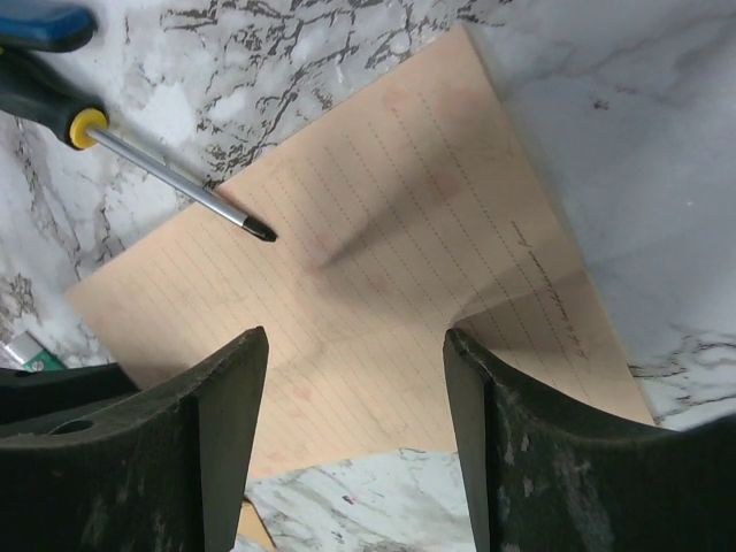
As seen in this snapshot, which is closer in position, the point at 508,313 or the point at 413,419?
the point at 508,313

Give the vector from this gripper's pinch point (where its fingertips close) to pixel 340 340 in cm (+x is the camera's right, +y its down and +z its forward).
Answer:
(-0.6, 0.5, 3.2)

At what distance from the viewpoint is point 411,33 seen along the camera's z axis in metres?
0.099

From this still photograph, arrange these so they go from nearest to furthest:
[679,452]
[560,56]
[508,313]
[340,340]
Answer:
[679,452] → [560,56] → [508,313] → [340,340]

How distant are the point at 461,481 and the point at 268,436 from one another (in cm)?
10.7

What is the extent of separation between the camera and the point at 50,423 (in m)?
0.177

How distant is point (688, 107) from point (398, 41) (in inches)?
2.37

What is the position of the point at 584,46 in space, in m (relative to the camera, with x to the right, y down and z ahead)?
(0.041, -0.045, 0.086)

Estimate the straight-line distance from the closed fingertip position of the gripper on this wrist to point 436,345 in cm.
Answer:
3.0

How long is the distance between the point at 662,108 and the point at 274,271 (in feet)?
0.430

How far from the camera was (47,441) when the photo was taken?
0.205 ft

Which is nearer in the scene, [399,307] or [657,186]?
[657,186]

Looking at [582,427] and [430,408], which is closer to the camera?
[582,427]

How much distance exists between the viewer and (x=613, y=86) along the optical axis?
8.8cm

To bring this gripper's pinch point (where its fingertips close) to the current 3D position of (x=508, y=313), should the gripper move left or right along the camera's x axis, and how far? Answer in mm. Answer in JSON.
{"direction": "right", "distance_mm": 47}

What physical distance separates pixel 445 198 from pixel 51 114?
0.442 ft

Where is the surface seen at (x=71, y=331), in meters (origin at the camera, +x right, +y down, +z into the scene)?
(-0.221, 0.039, 0.329)

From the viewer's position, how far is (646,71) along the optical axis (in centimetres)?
8.4

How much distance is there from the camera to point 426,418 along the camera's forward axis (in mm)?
189

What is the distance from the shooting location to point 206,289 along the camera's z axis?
19.5 cm

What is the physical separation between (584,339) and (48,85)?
191 millimetres

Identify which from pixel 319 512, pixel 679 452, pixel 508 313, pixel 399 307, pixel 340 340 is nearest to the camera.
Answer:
pixel 679 452

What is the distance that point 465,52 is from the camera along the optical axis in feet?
0.314

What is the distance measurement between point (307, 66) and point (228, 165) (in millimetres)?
49

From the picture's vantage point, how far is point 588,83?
3.52 inches

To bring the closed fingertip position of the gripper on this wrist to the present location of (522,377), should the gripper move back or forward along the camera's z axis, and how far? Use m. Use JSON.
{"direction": "back", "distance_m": 0.051}

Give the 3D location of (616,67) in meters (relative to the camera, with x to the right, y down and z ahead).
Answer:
(0.047, -0.041, 0.086)
